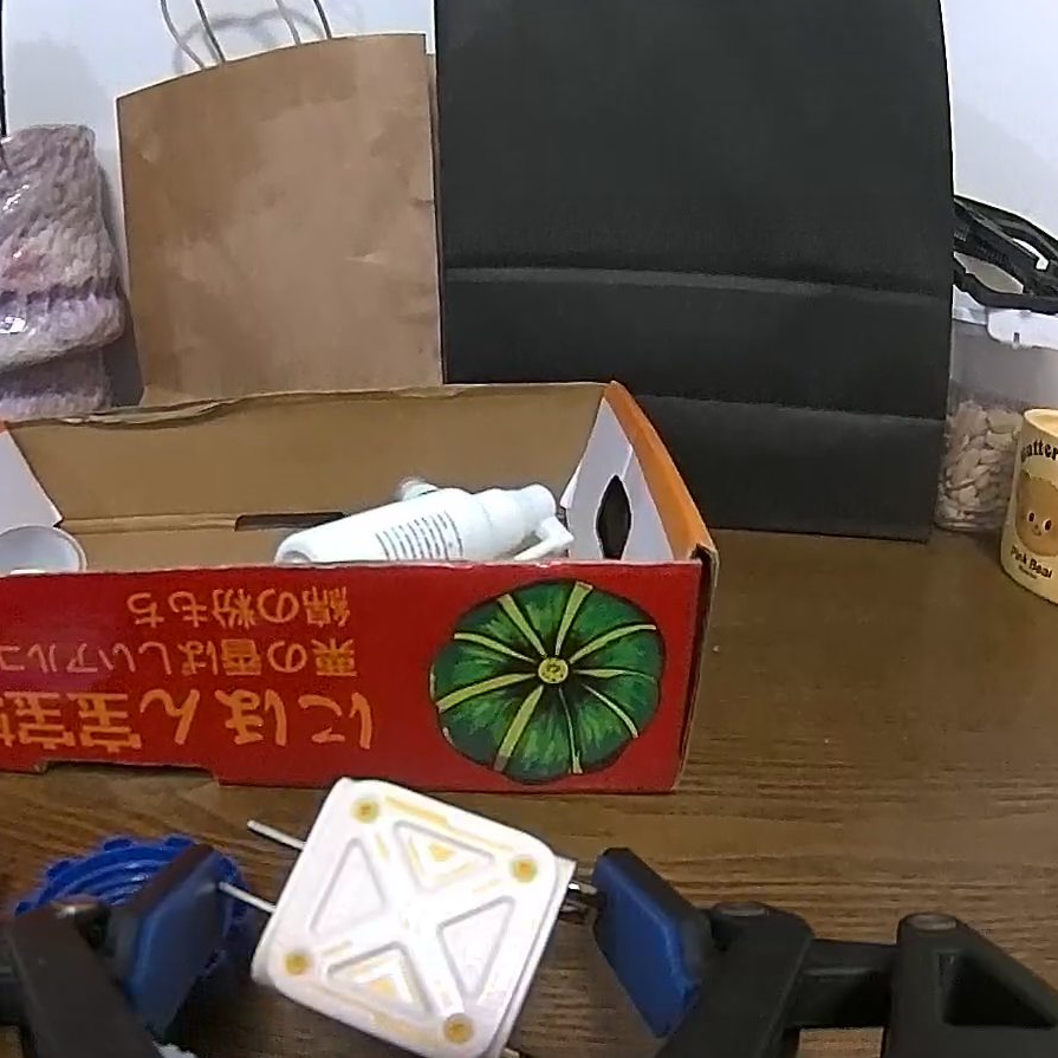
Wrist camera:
Suppose a light puff of air blows the vase slightly toward the camera's right. Do the vase and the white bottle near (x=421, y=531) end up closer together or further apart?
1: closer together 2: further apart
=> 1: closer together
Tapping the vase on its right side as the camera sees it: will that move the vase away from the white plug adapter?
1: no 2: yes
=> 2: yes
If someone viewed this photo upside down, would the vase look lower than the white bottle near (x=421, y=531) to them?
1: no 2: yes
=> 2: yes
If the brown bag near (x=279, y=206) gets towed away from the middle of the image, which side goes last, right or left?
1: right 2: left
=> 1: right
In a re-render with exponential distance fog, which would show weaker contrast, the vase or the white bottle near (x=421, y=531)?
1: the white bottle 2: the vase
=> 2: the vase
